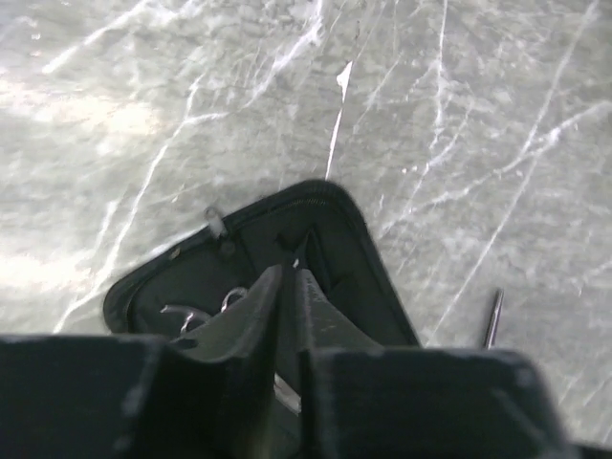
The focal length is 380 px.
1. the camera and the point at <563, 145> more than 20 inches apart?
1. Yes 2. No
2
2. the camera and the point at <407, 141> more than 16 inches apart?
1. Yes 2. No
2
3. the camera and the point at <444, 258> more than 10 inches apart?
1. Yes 2. No
1
